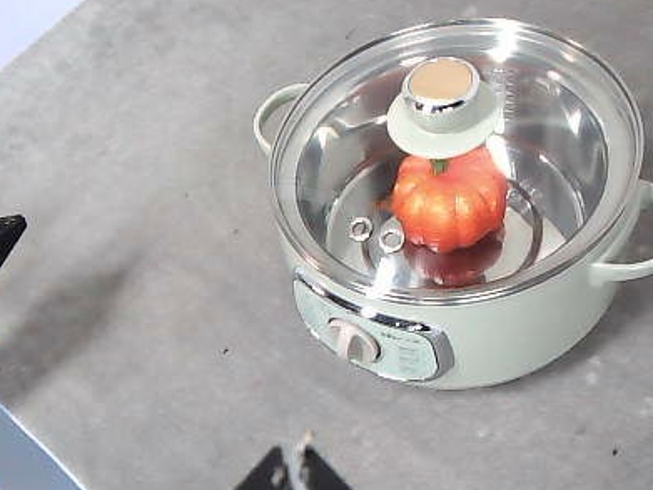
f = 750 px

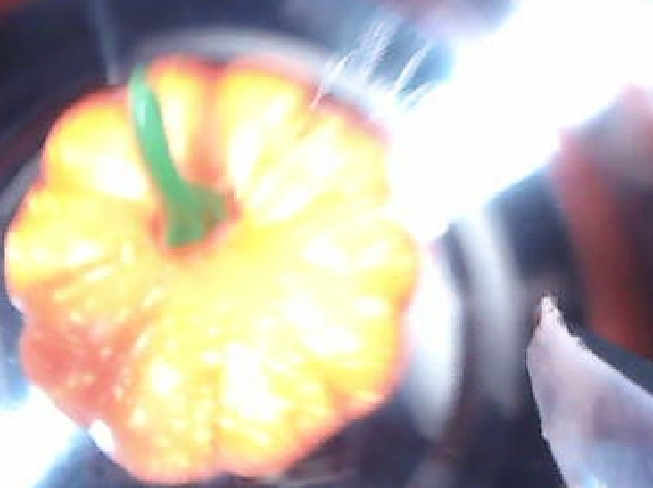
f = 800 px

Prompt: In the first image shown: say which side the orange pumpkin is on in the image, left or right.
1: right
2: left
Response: 1

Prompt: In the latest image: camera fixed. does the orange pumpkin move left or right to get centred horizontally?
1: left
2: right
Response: 2

